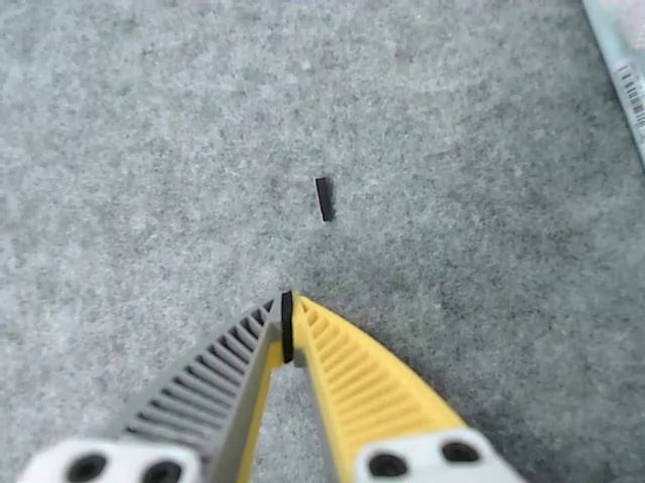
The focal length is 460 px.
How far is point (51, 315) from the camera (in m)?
0.145
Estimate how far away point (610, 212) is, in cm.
12.8
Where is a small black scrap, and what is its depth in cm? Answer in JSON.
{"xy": [325, 197], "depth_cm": 13.6}
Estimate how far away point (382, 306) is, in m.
0.134
